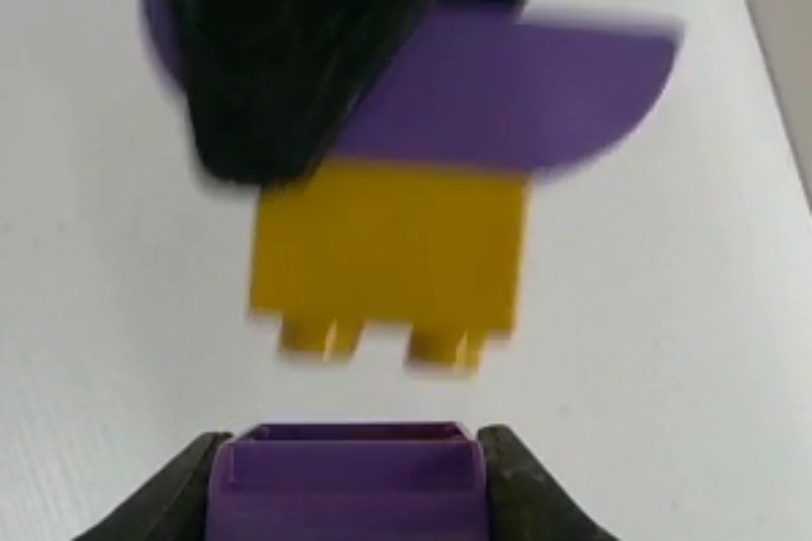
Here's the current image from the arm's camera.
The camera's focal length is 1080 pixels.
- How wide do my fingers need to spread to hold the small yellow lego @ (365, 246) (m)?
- 0.019 meters.
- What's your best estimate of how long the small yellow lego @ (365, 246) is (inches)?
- 1.2 inches.
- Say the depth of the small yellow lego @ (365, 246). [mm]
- 127 millimeters.
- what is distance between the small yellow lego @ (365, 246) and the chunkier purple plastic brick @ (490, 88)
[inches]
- 0.9 inches.
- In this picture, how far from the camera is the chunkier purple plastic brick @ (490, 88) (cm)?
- 12.6 centimeters.
